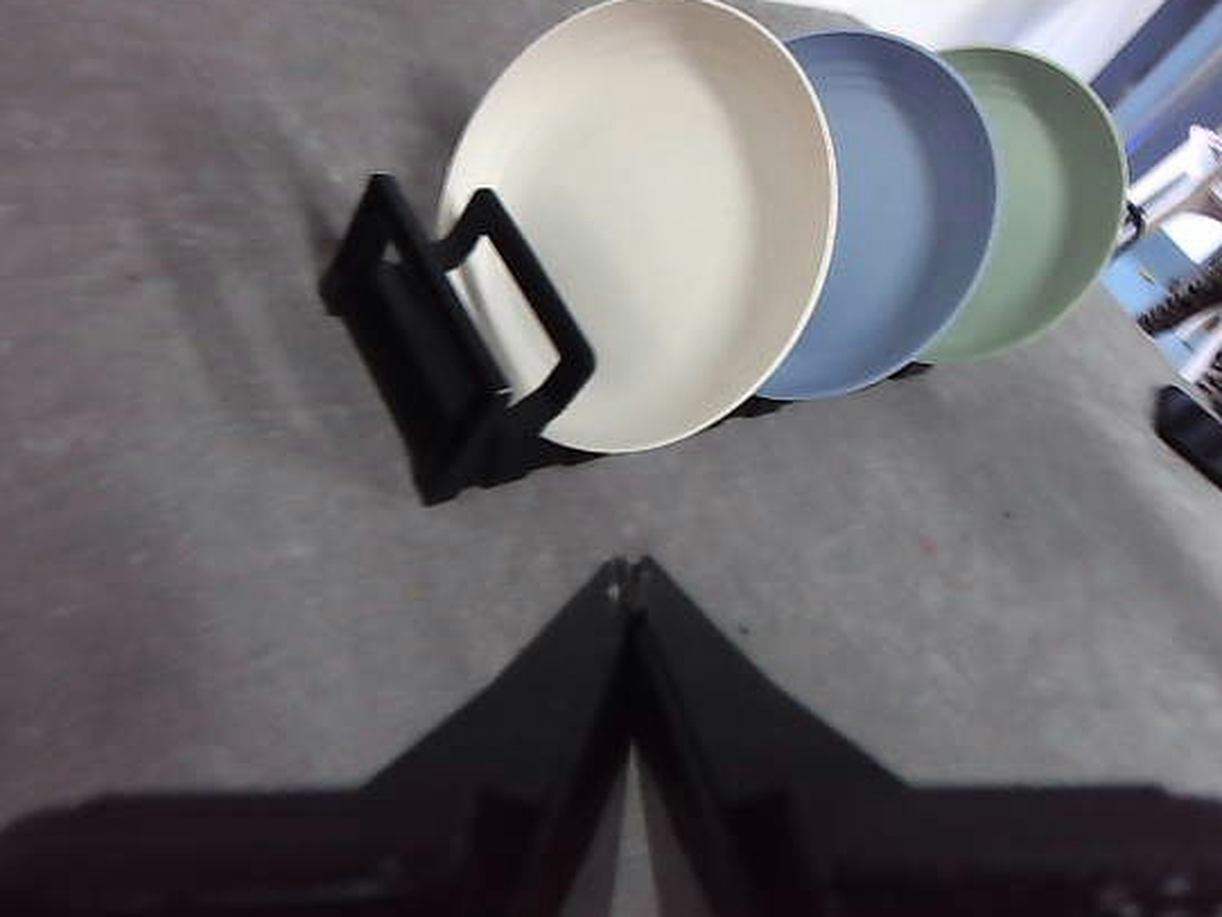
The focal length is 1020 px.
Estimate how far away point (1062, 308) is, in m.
0.600
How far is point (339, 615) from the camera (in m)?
0.390
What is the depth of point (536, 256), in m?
0.457
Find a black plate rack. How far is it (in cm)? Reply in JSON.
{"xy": [468, 439], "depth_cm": 40.9}
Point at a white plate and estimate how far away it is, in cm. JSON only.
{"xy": [653, 147], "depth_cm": 47.9}
